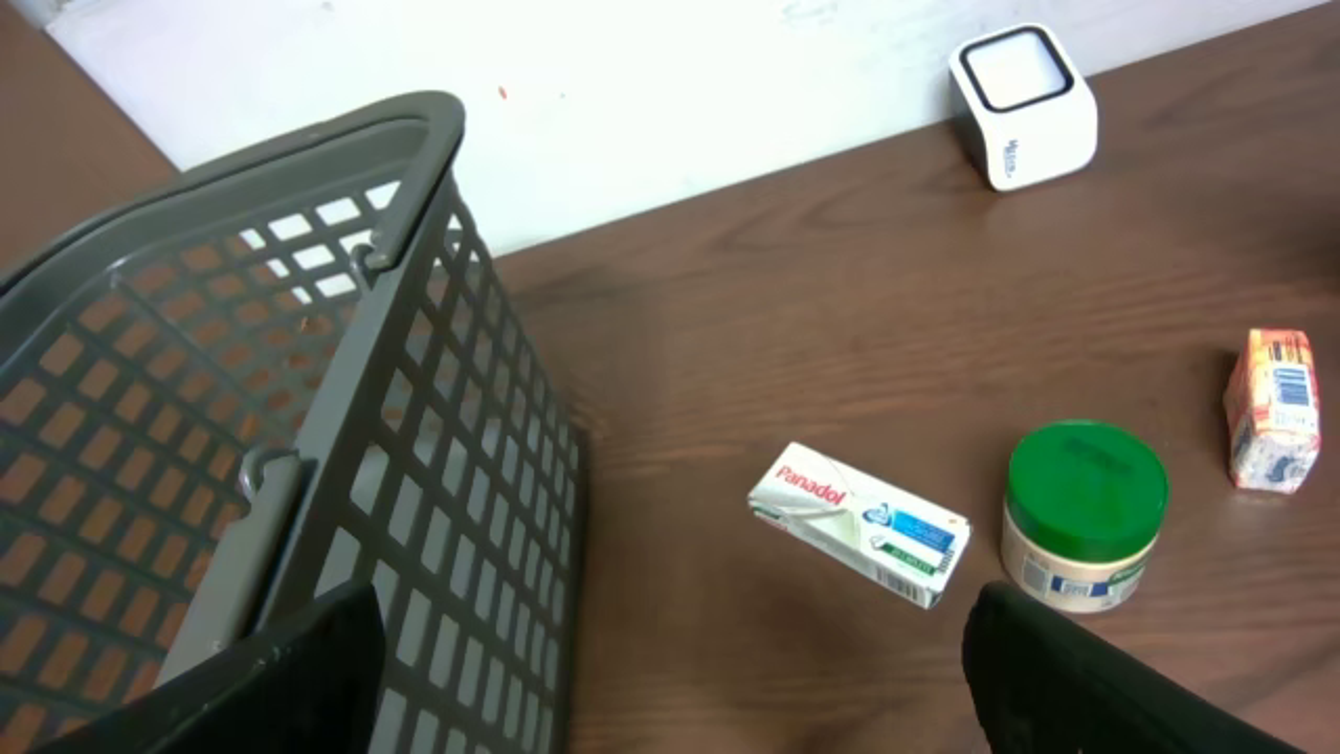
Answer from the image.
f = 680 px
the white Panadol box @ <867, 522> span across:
51 mm
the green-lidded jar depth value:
306 mm
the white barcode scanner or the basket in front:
the basket
